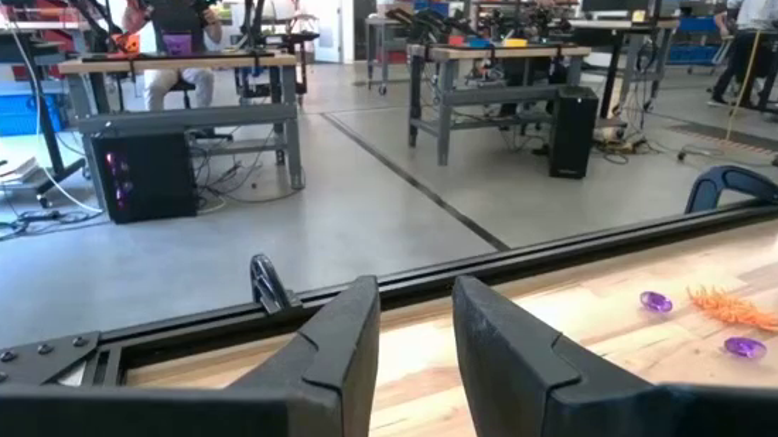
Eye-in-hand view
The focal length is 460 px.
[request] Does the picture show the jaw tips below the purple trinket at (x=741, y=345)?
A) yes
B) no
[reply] B
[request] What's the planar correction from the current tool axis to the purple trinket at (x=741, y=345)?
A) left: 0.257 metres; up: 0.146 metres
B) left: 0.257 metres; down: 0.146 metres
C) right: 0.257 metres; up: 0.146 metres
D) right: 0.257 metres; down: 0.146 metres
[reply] D
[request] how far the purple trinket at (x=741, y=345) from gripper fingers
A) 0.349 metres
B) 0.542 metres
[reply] A
